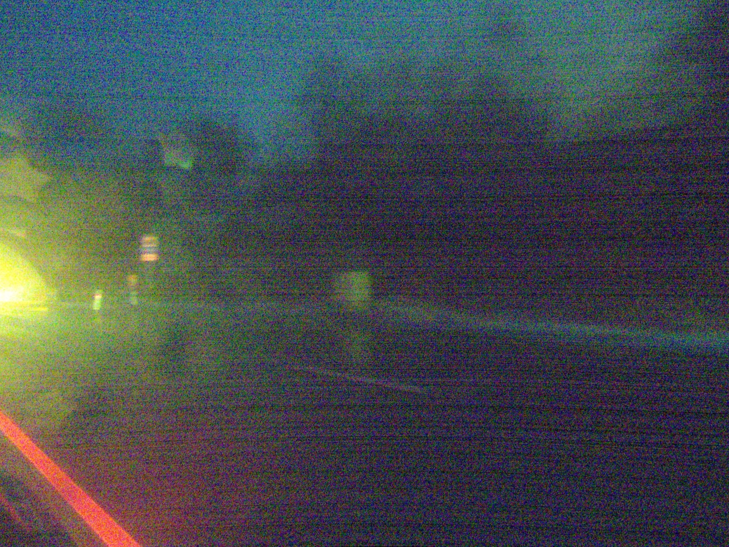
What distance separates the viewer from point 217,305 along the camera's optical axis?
24200 mm

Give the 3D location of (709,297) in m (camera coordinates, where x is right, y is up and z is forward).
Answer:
(8.17, -0.55, 10.41)

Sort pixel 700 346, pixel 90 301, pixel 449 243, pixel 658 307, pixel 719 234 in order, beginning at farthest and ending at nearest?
pixel 90 301 > pixel 449 243 > pixel 719 234 > pixel 658 307 > pixel 700 346

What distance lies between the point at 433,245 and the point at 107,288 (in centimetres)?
2488

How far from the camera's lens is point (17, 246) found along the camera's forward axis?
33.4 metres

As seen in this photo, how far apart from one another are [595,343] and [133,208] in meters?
32.8

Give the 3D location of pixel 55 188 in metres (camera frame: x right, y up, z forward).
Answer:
(-23.02, 6.15, 35.06)

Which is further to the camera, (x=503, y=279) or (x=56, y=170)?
(x=56, y=170)

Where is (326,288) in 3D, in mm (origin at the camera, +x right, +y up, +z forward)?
(-1620, -647, 19777)

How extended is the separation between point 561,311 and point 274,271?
16.5m

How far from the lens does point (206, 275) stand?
27.9 metres

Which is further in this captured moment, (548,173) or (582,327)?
(548,173)

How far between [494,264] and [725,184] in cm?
677

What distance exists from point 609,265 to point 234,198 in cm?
5219

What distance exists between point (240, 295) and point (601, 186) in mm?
17891

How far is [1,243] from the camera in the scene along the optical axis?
34209 mm

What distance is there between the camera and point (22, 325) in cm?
1686

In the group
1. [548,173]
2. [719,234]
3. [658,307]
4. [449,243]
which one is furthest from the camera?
[449,243]

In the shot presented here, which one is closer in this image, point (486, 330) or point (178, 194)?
point (486, 330)

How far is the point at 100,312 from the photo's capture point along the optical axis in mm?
23240

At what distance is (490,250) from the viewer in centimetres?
1616

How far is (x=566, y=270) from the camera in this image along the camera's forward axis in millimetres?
13562

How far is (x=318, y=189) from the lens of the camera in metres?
21.2
